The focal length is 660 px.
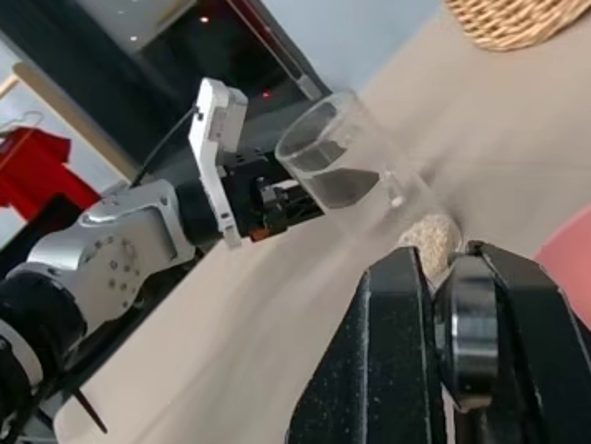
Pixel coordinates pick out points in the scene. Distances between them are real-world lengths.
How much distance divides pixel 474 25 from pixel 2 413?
19.31 inches

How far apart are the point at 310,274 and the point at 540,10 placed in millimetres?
294

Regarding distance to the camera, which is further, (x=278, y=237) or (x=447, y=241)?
(x=278, y=237)

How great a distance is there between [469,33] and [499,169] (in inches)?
8.39

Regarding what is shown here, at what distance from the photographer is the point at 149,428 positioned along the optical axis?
54.8 cm

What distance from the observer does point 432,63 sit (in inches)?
27.45

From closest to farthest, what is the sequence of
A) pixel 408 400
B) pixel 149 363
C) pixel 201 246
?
pixel 408 400 → pixel 201 246 → pixel 149 363

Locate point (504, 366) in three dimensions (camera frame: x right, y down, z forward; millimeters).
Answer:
(23, 16, 70)

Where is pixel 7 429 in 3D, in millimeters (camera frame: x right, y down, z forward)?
(-151, 111, 368)

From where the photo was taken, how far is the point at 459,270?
0.263ft

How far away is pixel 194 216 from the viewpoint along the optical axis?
0.470 meters

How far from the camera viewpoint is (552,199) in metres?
0.399

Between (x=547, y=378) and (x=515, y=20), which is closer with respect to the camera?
(x=547, y=378)

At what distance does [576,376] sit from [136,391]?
599 millimetres

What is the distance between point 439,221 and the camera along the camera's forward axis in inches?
16.76

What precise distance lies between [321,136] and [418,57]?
1.306 feet

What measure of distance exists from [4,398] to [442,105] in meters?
0.434

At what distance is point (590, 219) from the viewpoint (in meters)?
0.293

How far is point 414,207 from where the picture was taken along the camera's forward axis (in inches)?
16.52

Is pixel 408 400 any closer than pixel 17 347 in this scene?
Yes

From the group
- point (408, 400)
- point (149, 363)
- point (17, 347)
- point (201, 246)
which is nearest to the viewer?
point (408, 400)

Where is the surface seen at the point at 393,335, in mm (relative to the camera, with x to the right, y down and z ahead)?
(11, 12, 69)

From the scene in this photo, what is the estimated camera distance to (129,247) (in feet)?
1.460
